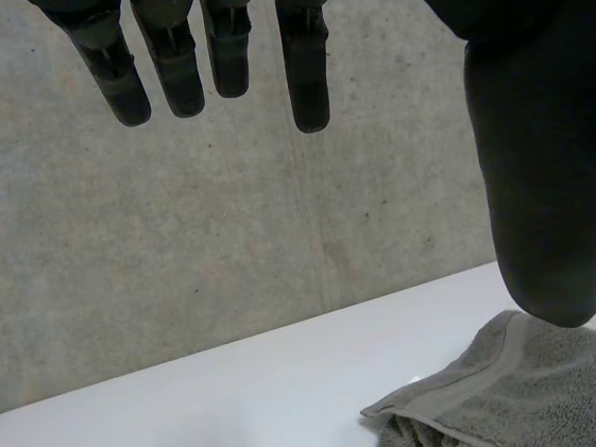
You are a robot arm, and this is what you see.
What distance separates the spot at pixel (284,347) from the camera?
The spot at pixel (284,347) lies at roughly 64.1 centimeters from the camera.
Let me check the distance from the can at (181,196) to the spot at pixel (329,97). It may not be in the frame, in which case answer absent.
absent
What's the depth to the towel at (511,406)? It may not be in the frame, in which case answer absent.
In this image, the depth of the towel at (511,406) is roughly 32.9 centimeters.
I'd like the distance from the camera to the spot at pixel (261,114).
The distance from the camera to the spot at pixel (261,114) is 65.4 centimeters.
